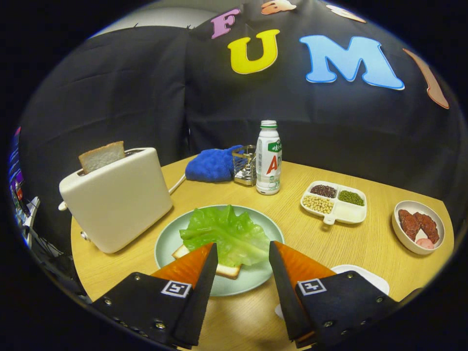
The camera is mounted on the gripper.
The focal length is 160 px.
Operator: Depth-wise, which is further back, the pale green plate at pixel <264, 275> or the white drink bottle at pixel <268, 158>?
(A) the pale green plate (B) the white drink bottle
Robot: B
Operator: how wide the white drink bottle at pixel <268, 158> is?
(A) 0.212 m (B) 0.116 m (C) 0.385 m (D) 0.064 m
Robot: D
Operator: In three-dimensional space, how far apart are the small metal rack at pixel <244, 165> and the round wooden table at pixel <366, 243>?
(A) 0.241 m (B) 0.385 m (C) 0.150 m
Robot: B
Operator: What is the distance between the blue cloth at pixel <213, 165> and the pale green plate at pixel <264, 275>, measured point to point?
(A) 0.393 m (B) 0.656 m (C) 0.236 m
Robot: A
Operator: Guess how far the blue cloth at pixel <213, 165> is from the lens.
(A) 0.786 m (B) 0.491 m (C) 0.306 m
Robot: B
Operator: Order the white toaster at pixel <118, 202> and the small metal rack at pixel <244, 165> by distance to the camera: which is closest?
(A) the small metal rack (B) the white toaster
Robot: B
